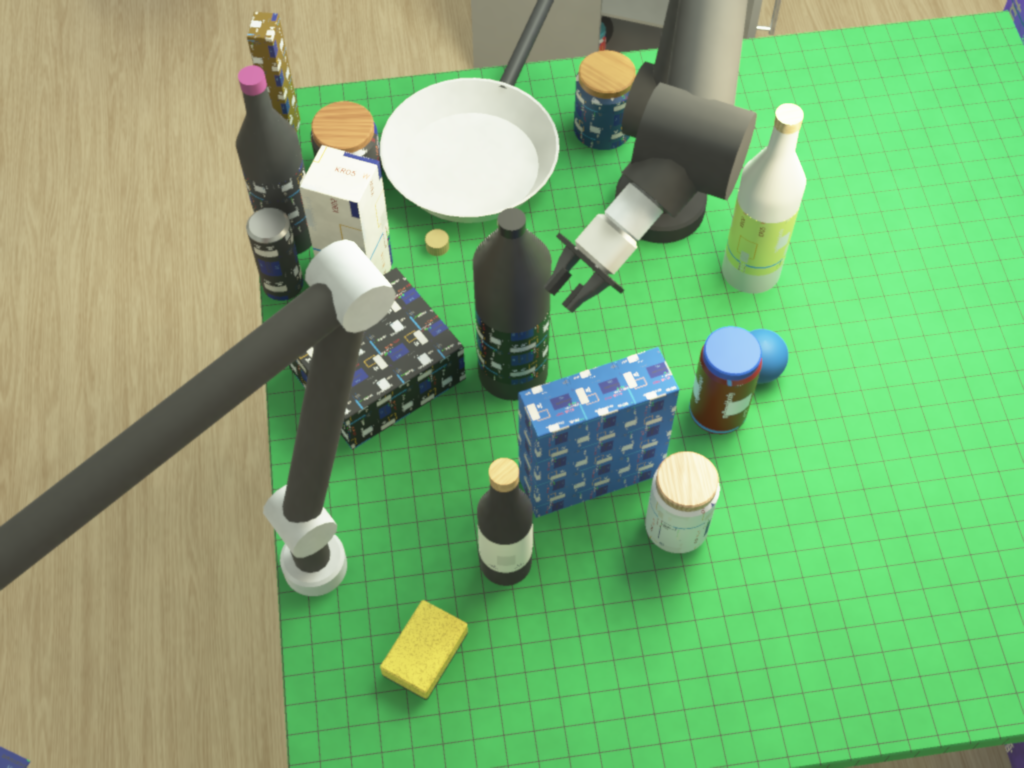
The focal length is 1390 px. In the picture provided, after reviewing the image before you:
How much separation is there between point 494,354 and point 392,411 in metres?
0.147

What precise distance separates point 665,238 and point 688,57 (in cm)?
43.8

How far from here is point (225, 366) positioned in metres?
1.185

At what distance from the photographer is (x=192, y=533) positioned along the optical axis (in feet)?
8.582

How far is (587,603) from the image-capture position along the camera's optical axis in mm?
1579

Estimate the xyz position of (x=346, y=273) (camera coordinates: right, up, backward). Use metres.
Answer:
(-0.143, 0.095, -1.198)

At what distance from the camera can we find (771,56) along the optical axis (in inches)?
78.82

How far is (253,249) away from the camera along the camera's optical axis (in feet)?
5.596

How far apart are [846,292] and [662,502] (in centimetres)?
45.3

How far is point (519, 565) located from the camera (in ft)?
5.087

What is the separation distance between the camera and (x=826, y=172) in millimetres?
1894

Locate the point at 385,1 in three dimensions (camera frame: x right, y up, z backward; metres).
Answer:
(-0.302, 0.914, -3.317)

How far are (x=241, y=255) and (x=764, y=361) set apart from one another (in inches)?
61.47

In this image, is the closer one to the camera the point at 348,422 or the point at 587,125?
the point at 348,422

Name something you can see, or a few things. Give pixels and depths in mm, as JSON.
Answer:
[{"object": "pan", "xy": [473, 141], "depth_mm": 1919}, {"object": "jar", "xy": [725, 380], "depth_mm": 1582}]

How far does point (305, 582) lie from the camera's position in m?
1.557

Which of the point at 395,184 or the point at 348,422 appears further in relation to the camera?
the point at 395,184

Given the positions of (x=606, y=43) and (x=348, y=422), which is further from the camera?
(x=606, y=43)
